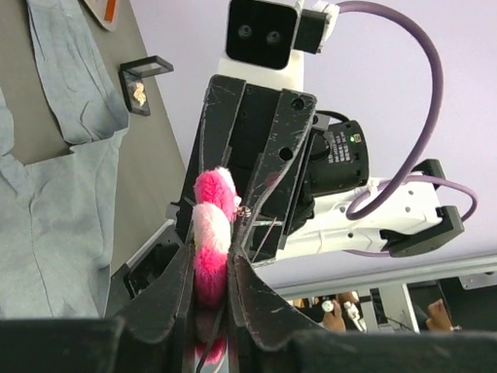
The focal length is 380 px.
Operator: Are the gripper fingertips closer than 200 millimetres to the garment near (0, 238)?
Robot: no
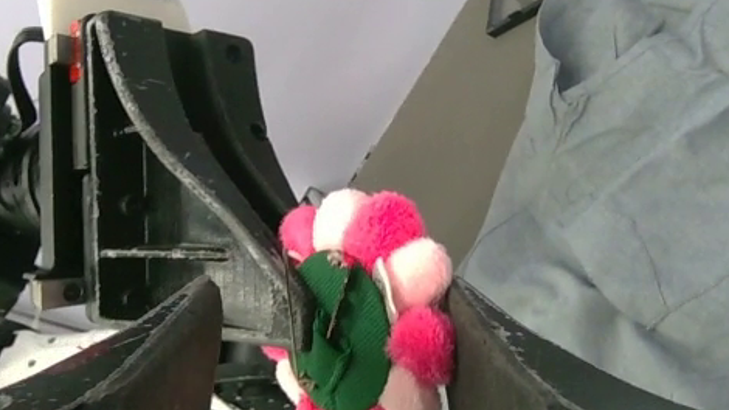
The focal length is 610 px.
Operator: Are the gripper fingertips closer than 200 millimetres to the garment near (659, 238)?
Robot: no
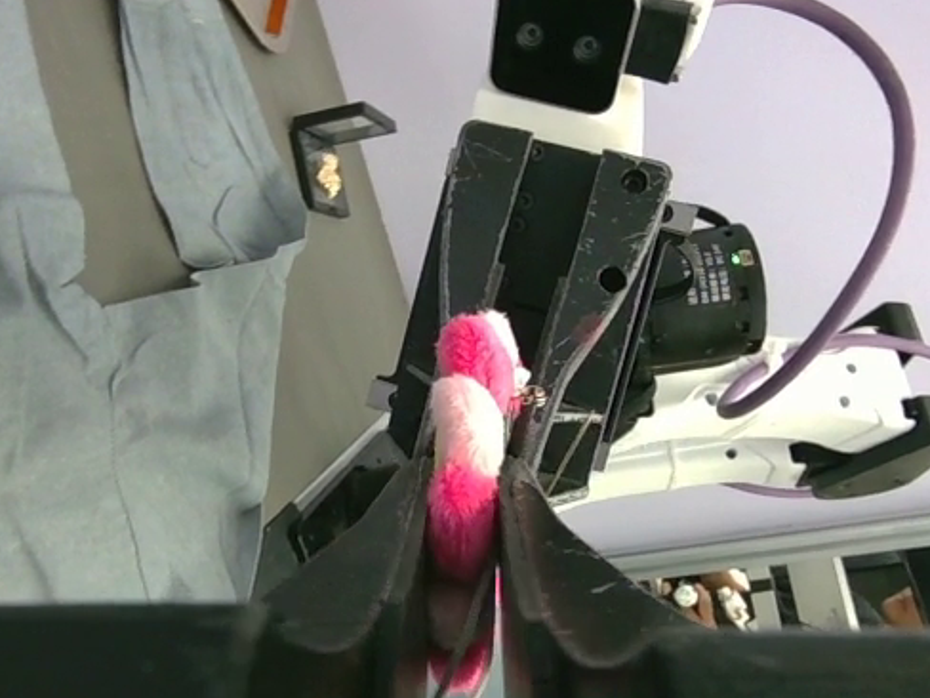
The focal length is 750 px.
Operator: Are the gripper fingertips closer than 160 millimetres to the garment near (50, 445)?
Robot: no
